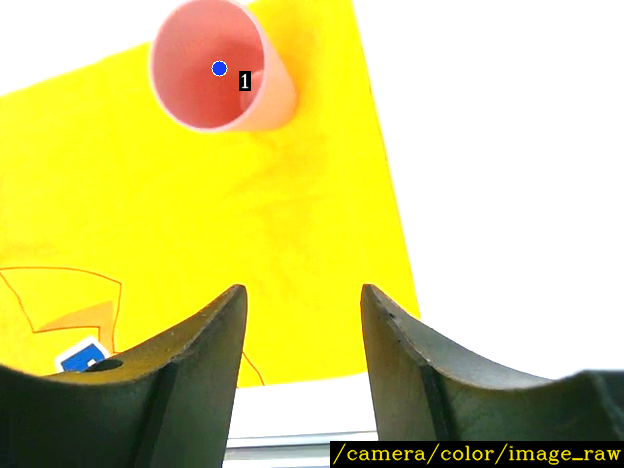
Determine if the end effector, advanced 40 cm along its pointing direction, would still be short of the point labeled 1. No.
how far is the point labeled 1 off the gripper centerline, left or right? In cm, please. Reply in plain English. Seen from the wrist camera, the point labeled 1 is offset from the fingertips by 7.3 cm left.
